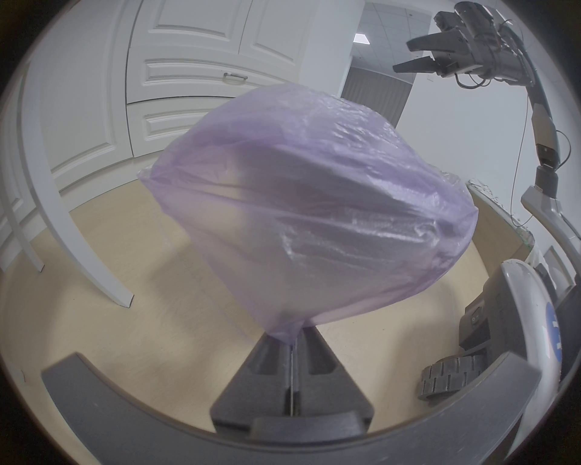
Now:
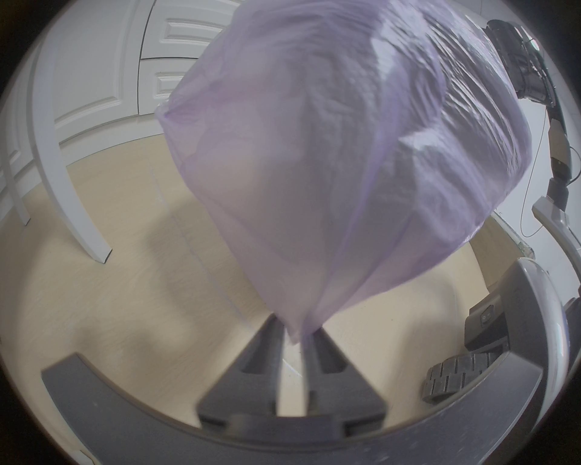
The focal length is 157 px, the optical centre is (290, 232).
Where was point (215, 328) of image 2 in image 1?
[230, 352]
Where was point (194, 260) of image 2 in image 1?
[205, 298]
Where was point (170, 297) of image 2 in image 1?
[191, 331]
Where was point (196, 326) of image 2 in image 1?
[215, 352]
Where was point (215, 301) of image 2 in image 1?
[227, 331]
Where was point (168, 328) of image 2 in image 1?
[192, 356]
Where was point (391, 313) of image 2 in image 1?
[383, 323]
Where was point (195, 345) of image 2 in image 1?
[216, 367]
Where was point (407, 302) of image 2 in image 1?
[399, 310]
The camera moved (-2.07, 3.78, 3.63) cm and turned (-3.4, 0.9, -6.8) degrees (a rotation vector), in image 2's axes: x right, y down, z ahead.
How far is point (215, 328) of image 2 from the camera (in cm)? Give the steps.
Same point in image 1: (230, 352)
Lens distortion: too large to triangulate
Depth by eye ≈ 14.8 cm
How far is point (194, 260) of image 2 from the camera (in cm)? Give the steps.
Same point in image 1: (205, 298)
Lens distortion: too large to triangulate
Depth by eye ≈ 19.1 cm
